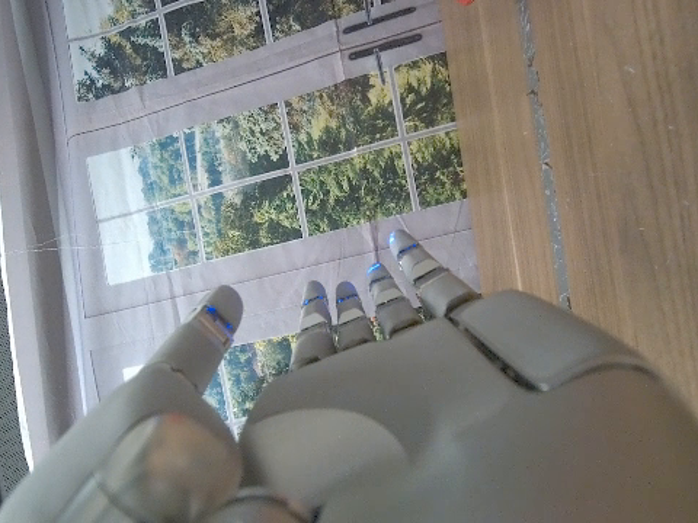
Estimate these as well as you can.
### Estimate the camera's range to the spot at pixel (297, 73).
Roughly 596 mm.

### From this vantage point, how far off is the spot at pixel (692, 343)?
That's 172 mm.

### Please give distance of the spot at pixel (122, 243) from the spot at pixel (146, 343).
About 184 mm, straight-line.

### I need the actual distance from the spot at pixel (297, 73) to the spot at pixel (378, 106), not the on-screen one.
About 160 mm, straight-line.

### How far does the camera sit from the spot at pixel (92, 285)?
Estimated at 627 mm.

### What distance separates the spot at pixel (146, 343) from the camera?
That's 614 mm.

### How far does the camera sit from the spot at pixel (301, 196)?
Estimated at 591 mm.

